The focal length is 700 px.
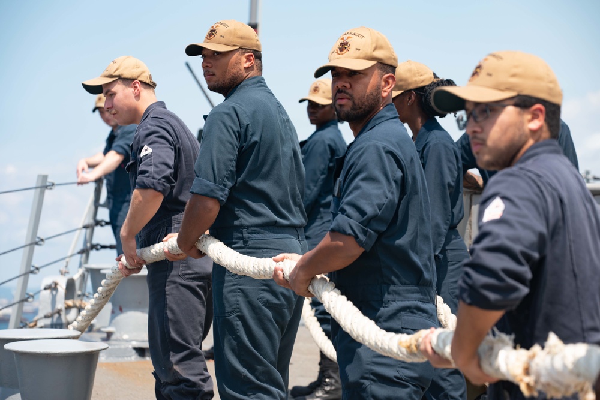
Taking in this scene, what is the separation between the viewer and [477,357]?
6.52 feet

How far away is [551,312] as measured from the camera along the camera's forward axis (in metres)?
1.92

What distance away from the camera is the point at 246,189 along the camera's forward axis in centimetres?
359

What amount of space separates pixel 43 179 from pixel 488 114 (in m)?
5.62

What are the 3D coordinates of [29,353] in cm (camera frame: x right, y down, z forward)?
(-146, 83, 376)

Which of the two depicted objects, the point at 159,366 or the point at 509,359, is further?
the point at 159,366

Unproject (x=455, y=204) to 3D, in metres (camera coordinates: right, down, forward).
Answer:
(0.94, 0.03, 4.23)

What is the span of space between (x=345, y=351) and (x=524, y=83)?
1.36 meters

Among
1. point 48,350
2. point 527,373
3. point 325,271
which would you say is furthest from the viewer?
point 48,350

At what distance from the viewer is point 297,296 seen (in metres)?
3.70

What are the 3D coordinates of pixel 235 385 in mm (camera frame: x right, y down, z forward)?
(-319, 921, 3443)

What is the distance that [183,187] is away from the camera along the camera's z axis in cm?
413

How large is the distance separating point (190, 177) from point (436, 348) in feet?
7.87

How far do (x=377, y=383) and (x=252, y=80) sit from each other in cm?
188

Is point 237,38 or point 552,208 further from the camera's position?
point 237,38

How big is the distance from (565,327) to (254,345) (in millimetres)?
1872

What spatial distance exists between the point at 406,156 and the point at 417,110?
1.69 meters

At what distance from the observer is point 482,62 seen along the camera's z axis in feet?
7.09

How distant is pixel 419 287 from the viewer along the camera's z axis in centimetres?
283

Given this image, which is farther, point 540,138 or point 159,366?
point 159,366

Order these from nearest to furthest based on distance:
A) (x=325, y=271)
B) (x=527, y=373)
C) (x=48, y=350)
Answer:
(x=527, y=373), (x=325, y=271), (x=48, y=350)

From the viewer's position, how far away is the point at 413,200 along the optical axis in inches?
111

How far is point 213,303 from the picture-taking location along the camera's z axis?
3.59 metres
